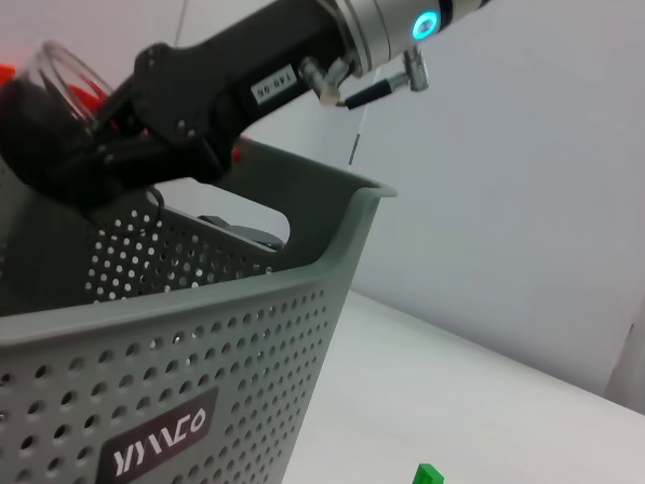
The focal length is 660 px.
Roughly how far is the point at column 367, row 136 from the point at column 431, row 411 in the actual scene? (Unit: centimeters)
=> 40.4 cm.
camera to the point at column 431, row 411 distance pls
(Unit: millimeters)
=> 571 mm.
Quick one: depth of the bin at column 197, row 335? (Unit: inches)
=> 8.8 in.
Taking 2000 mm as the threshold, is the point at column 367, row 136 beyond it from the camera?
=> No.
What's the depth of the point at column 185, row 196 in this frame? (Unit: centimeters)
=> 60.1 cm.
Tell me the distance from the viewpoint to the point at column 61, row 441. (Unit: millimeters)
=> 183 mm.
